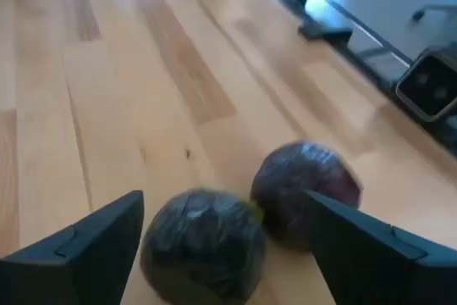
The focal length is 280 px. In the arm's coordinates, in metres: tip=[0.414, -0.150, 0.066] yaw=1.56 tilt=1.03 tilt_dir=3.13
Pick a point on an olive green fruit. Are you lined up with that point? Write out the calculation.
Olive green fruit: pixel (200, 246)
Spot straight below the gripper: (225, 218)
Error right in the image ≈ -0.011 m
Error up in the image ≈ -0.011 m
Image right, in the arm's axes = (cos(yaw), sin(yaw)) = (cos(1.56), sin(1.56)) = (0.011, 1.000)
Image up, in the arm's axes = (-sin(yaw), cos(yaw)) = (-1.000, 0.011)
Move = error right * image right + error up * image up = -0.011 * (0.011, 1.000) + (-0.011) * (-1.000, 0.011) = (0.011, -0.011) m
New position = tip + move = (0.414, -0.150) + (0.011, -0.011) = (0.425, -0.161) m
Length of the move = sqrt(0.011^2 + (-0.011)^2) = 0.016 m
Lined up (within 0.02 m)? 0.016 < 0.02, so yes
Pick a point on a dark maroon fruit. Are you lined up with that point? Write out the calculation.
Dark maroon fruit: pixel (289, 180)
Spot straight below the gripper: (225, 218)
Error right in the image ≈ 0.037 m
Error up in the image ≈ 0.027 m
Image right, in the arm's axes = (cos(yaw), sin(yaw)) = (cos(1.56), sin(1.56)) = (0.011, 1.000)
Image up, in the arm's axes = (-sin(yaw), cos(yaw)) = (-1.000, 0.011)
Move = error right * image right + error up * image up = 0.037 * (0.011, 1.000) + 0.027 * (-1.000, 0.011) = (-0.027, 0.037) m
New position = tip + move = (0.414, -0.150) + (-0.027, 0.037) = (0.387, -0.113) m
Length of the move = sqrt((-0.027)^2 + 0.037^2) = 0.046 m
Lined up (within 0.02 m)? 0.046 >= 0.02, so no
